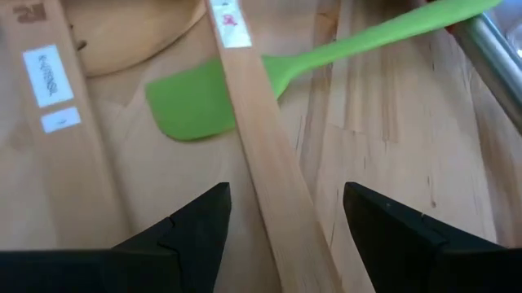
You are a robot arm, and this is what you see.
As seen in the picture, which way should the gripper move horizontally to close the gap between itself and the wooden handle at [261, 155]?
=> left
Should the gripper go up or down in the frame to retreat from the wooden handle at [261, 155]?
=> down
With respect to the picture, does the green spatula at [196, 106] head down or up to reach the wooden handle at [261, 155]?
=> down
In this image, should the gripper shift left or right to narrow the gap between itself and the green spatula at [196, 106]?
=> left
